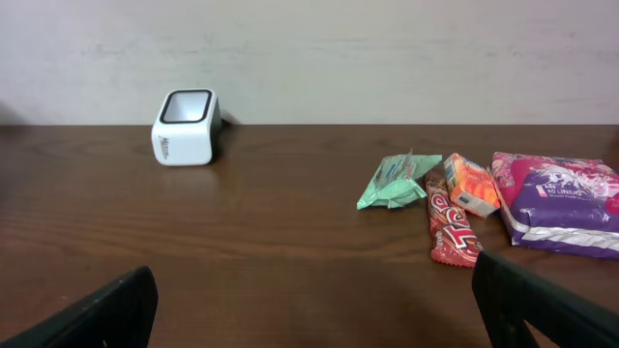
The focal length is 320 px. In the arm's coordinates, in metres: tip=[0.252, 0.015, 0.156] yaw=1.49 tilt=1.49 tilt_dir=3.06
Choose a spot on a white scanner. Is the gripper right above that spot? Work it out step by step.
White scanner: at (188, 122)
Where the gripper would land: below the image
Gap right in the image: about -0.181 m
Gap up in the image: about 0.377 m
Image right, in the arm's axes = (cos(yaw), sin(yaw)) = (cos(1.49), sin(1.49)) = (0.081, 0.997)
Image up, in the arm's axes = (-sin(yaw), cos(yaw)) = (-0.997, 0.081)
Move = gap right * image right + gap up * image up = -0.181 * (0.081, 0.997) + 0.377 * (-0.997, 0.081) = (-0.391, -0.150) m
New position = tip + move = (0.252, 0.015) + (-0.391, -0.150) = (-0.139, -0.135) m
Length of the move = sqrt((-0.391)^2 + (-0.150)^2) = 0.419 m
Lined up (within 0.02 m)? 0.419 >= 0.02, so no
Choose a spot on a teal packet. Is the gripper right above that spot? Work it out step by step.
Teal packet: at (394, 188)
Where the gripper would land: below the image
Gap right in the image: about 0.098 m
Gap up in the image: about 0.247 m
Image right, in the arm's axes = (cos(yaw), sin(yaw)) = (cos(1.49), sin(1.49)) = (0.081, 0.997)
Image up, in the arm's axes = (-sin(yaw), cos(yaw)) = (-0.997, 0.081)
Move = gap right * image right + gap up * image up = 0.098 * (0.081, 0.997) + 0.247 * (-0.997, 0.081) = (-0.238, 0.118) m
New position = tip + move = (0.252, 0.015) + (-0.238, 0.118) = (0.014, 0.133) m
Length of the move = sqrt((-0.238)^2 + 0.118^2) = 0.266 m
Lined up (within 0.02 m)? 0.266 >= 0.02, so no
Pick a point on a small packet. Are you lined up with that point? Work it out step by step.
Small packet: at (469, 180)
Where the gripper would land: below the image
Gap right in the image: about 0.186 m
Gap up in the image: about 0.250 m
Image right, in the arm's axes = (cos(yaw), sin(yaw)) = (cos(1.49), sin(1.49)) = (0.081, 0.997)
Image up, in the arm's axes = (-sin(yaw), cos(yaw)) = (-0.997, 0.081)
Move = gap right * image right + gap up * image up = 0.186 * (0.081, 0.997) + 0.250 * (-0.997, 0.081) = (-0.234, 0.206) m
New position = tip + move = (0.252, 0.015) + (-0.234, 0.206) = (0.018, 0.221) m
Length of the move = sqrt((-0.234)^2 + 0.206^2) = 0.312 m
Lined up (within 0.02 m)? 0.312 >= 0.02, so no
